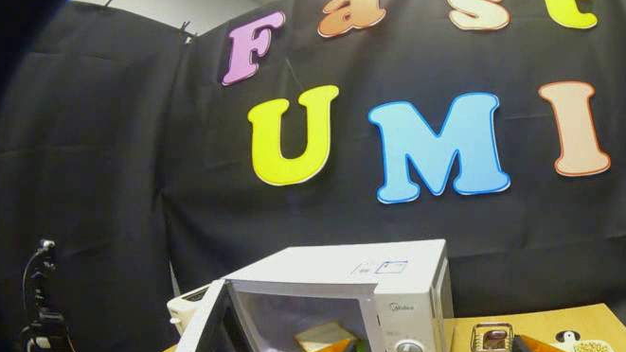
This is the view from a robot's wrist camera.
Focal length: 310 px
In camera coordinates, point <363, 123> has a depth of 846 mm.
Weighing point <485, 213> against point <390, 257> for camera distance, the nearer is point <390, 257>.
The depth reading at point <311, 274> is 500 mm.
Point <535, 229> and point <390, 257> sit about 393 mm from each other.
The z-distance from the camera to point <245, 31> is 1144 mm.
